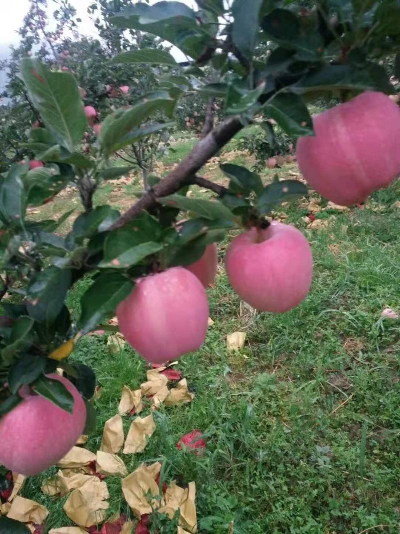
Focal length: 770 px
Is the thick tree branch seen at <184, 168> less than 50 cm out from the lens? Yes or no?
No

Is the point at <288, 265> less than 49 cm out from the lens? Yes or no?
No

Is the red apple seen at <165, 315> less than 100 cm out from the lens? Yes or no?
Yes

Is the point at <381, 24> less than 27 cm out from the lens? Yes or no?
No

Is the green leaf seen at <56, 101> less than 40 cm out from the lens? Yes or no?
No

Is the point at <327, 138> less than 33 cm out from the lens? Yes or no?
No

